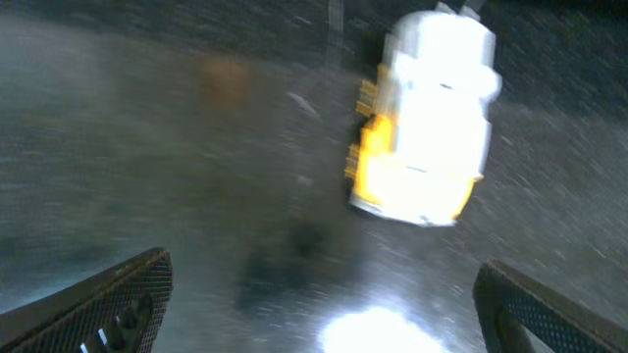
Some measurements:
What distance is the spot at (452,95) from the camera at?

Approx. 5.9 inches.

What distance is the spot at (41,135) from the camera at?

Approx. 8.3 inches.

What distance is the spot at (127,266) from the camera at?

Approx. 3.3 inches.

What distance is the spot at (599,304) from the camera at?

Approx. 7.7 inches.

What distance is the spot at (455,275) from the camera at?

Approx. 7.8 inches.

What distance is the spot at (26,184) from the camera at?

Approx. 8.0 inches.

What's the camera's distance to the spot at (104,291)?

Approx. 2.8 inches.

